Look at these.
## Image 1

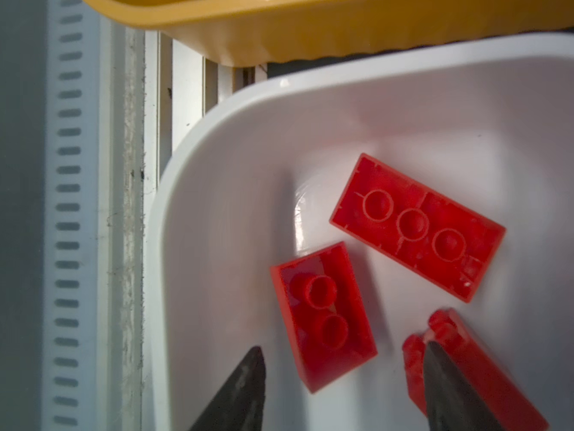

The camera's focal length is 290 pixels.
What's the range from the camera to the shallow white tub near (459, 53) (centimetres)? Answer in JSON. {"estimate_cm": 6.8}
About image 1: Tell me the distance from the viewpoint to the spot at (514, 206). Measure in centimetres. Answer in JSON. {"estimate_cm": 11.2}
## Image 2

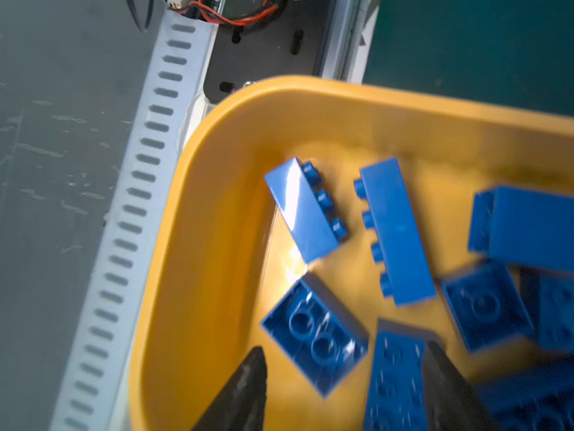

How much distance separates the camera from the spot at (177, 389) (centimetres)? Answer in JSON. {"estimate_cm": 14.2}
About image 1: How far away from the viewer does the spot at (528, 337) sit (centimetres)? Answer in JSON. {"estimate_cm": 11.6}
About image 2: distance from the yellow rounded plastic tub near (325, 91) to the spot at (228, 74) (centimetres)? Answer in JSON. {"estimate_cm": 10.1}
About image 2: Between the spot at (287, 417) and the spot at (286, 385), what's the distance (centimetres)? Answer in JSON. {"estimate_cm": 1.4}
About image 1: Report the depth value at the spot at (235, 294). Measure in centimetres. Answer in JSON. {"estimate_cm": 13.6}
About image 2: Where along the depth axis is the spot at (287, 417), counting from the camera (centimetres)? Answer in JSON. {"estimate_cm": 17.2}
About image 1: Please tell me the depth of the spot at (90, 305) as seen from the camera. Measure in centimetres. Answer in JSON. {"estimate_cm": 20.4}
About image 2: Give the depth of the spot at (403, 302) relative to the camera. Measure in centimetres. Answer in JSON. {"estimate_cm": 13.0}
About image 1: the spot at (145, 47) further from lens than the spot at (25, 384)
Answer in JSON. {"estimate": false}
